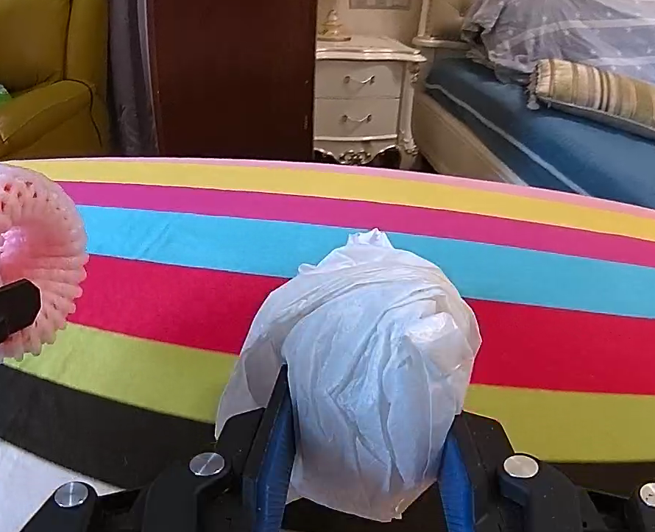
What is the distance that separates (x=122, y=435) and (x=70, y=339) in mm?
78

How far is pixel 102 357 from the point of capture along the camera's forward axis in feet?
0.711

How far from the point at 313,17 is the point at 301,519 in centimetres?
66.4

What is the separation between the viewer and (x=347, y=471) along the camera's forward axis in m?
0.098

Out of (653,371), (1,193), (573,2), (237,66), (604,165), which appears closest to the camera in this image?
(1,193)

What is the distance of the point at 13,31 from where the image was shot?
1123 mm

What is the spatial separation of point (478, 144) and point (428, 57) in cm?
59.9

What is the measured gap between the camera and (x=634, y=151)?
86.6 cm

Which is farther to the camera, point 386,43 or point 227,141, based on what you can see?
point 386,43

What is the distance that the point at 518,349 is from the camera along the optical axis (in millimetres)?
223

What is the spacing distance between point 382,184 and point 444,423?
0.302 metres

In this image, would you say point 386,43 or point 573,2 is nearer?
point 573,2

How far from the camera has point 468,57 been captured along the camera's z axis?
5.275 ft

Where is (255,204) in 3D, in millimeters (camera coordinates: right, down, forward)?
(-56, -48, 347)

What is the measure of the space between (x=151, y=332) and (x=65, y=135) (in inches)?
44.92

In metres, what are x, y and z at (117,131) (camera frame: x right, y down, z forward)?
(-0.841, -0.530, 1.609)

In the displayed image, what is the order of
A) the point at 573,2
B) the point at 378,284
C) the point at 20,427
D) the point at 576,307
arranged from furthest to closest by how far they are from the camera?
the point at 573,2 > the point at 576,307 > the point at 20,427 > the point at 378,284

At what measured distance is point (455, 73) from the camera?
1491mm

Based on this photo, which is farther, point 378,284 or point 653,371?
point 653,371

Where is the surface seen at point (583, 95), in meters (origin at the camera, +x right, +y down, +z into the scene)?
(0.657, -0.447, 0.978)

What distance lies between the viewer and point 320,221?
325 mm

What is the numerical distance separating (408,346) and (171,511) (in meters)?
0.057

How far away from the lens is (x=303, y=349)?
0.102 m
